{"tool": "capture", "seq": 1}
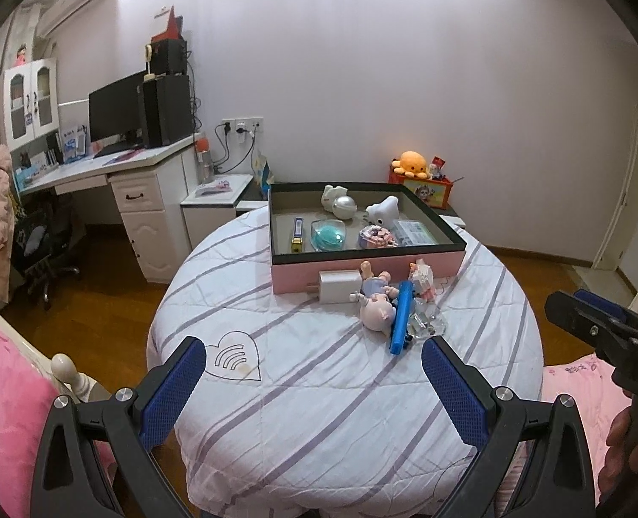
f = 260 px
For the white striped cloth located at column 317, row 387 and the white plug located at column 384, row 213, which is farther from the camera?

The white plug

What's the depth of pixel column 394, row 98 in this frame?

118.2 cm

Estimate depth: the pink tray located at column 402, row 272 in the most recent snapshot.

34.3 cm

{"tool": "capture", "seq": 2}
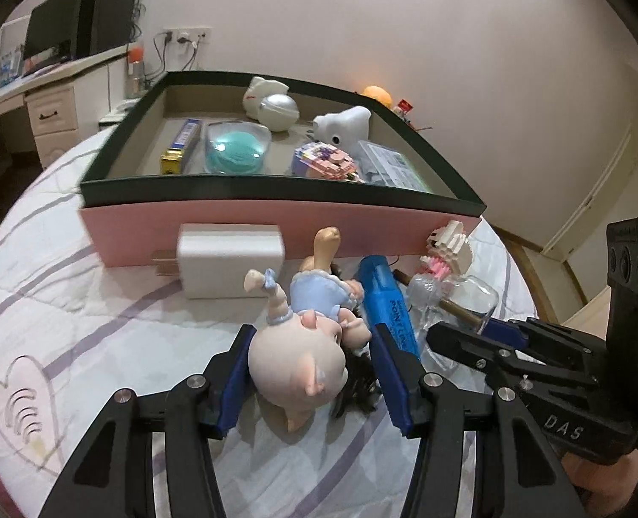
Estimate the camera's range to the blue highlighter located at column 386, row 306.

14.7 cm

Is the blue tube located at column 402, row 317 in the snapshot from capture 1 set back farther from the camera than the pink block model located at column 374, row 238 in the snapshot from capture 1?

No

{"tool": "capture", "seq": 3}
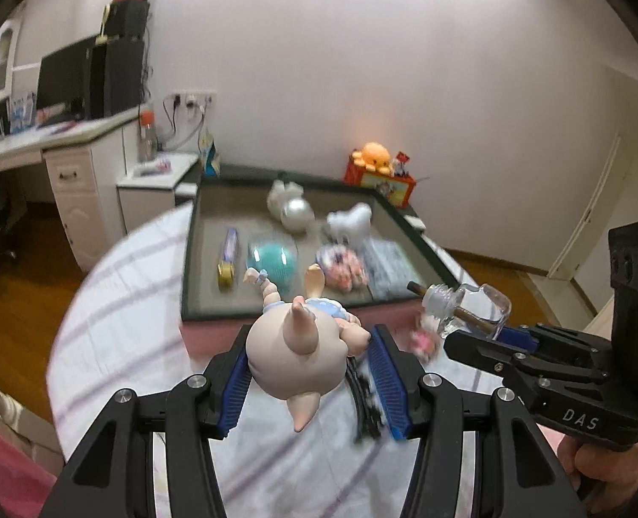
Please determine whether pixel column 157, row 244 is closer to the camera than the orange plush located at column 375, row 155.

Yes

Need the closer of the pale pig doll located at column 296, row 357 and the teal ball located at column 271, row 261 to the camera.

The pale pig doll

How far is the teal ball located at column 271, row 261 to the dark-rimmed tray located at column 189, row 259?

8.2 cm

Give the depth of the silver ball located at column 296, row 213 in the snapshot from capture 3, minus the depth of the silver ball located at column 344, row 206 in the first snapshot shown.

-12.2 cm

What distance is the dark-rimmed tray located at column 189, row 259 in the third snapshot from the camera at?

21.1 cm

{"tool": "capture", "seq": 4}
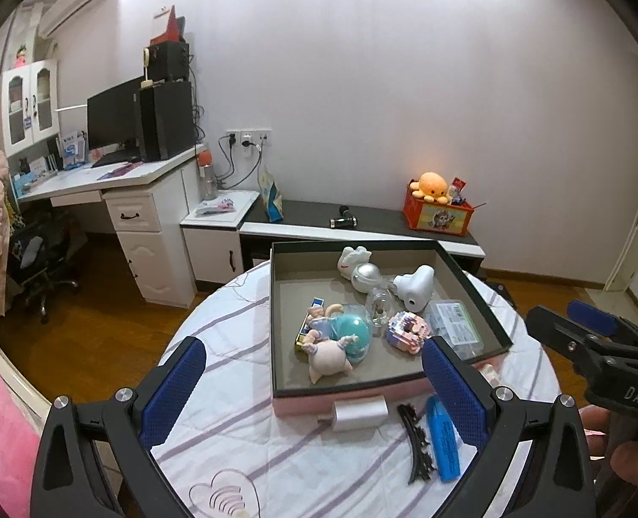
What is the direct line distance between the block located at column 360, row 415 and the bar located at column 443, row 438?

9.8 cm

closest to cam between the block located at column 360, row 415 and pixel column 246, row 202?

The block located at column 360, row 415

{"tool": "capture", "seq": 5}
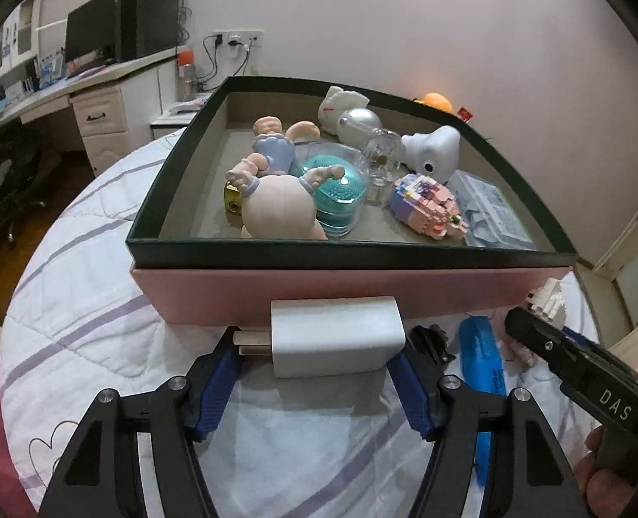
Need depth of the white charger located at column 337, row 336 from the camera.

8.9 cm

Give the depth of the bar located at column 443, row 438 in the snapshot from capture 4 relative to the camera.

19.7 cm

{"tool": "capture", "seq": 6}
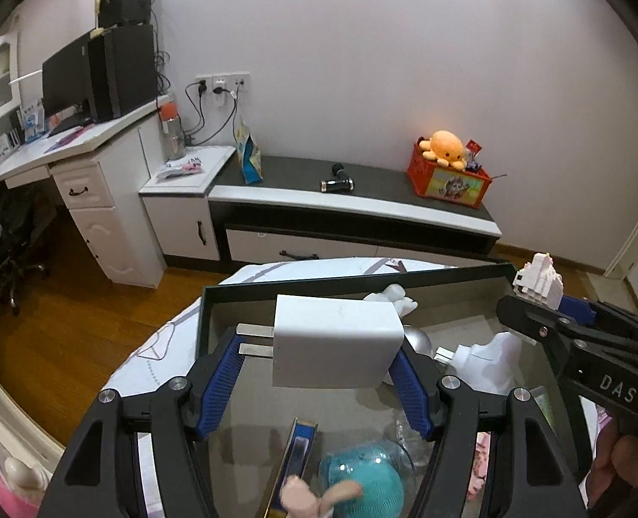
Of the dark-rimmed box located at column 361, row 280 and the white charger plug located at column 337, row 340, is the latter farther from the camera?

No

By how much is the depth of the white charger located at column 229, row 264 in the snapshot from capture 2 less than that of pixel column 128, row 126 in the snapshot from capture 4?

88.3 cm

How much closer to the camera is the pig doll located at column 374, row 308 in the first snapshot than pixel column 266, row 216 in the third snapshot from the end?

95.6 cm

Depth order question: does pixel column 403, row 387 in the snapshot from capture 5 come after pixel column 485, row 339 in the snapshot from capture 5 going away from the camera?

No

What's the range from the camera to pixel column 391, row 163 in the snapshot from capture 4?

125.2 cm

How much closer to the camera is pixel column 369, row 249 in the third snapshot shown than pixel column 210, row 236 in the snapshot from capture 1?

12.3 cm

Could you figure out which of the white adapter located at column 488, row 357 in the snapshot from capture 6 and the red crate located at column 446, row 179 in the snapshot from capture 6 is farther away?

The red crate

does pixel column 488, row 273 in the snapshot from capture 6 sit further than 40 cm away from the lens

No

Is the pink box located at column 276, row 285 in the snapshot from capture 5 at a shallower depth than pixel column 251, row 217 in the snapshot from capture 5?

Yes

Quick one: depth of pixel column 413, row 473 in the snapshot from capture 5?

8.4 cm

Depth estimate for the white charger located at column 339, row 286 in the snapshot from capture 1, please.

30.4 cm

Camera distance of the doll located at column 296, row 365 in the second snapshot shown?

8.1 cm

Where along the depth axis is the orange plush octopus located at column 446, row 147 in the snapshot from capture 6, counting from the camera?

84.1 cm

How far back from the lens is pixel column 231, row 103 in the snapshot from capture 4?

110.9 cm

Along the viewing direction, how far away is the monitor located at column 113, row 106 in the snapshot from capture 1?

99.0 cm

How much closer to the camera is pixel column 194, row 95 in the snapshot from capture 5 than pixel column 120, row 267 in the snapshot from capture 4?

47.3 cm

